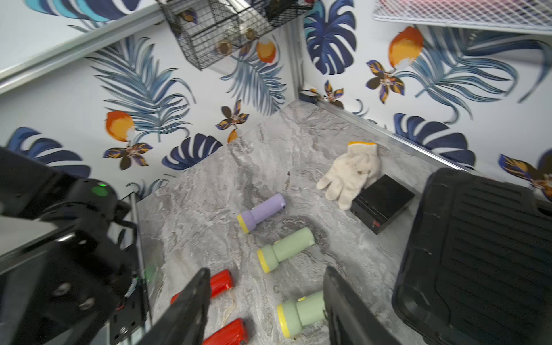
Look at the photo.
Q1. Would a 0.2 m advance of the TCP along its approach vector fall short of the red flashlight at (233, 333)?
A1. No

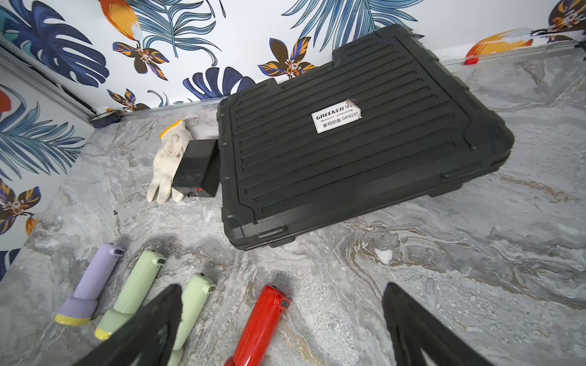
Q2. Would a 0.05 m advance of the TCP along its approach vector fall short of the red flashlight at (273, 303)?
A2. Yes

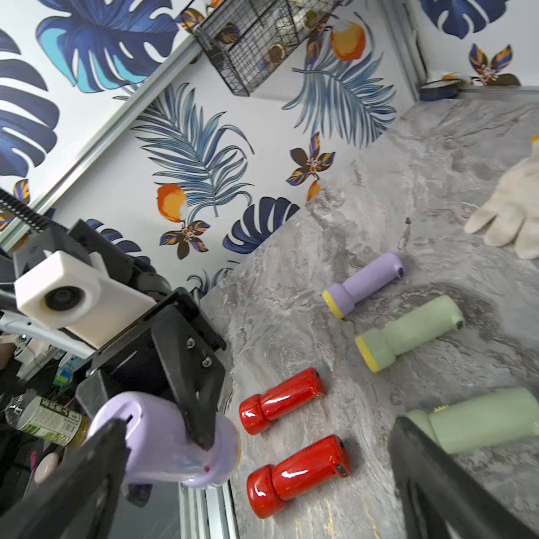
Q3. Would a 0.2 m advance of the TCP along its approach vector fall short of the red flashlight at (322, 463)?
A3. No

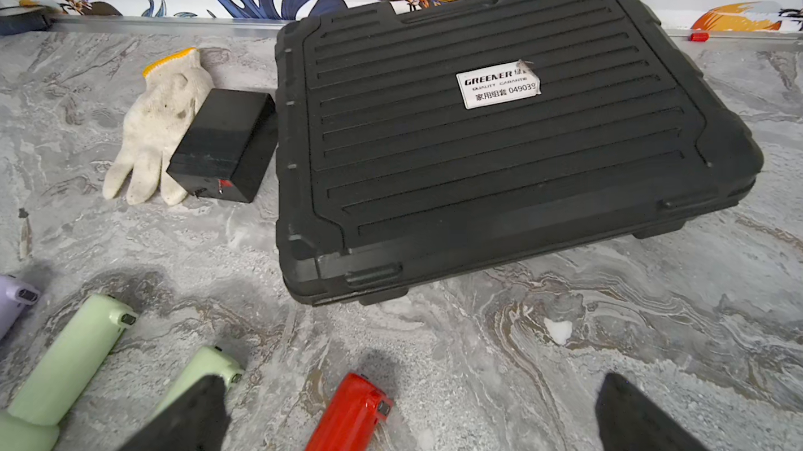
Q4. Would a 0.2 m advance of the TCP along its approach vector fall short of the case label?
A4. Yes

